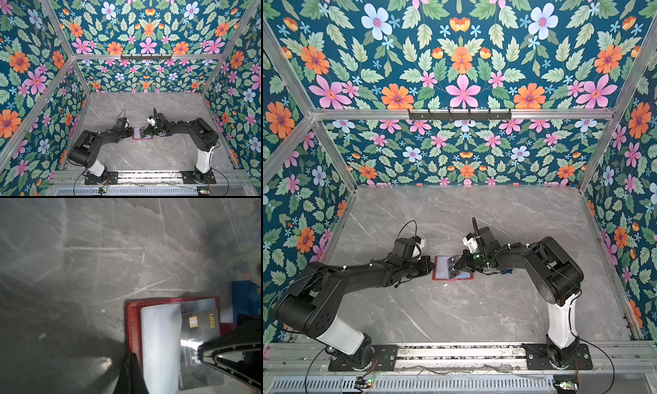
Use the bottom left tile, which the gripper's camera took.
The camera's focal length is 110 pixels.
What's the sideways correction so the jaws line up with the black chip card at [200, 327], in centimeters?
Right 7.3 centimeters
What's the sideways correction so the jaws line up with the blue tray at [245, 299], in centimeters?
Right 22.2 centimeters
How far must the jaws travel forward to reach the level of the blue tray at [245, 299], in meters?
0.128 meters
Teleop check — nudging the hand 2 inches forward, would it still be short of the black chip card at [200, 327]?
No
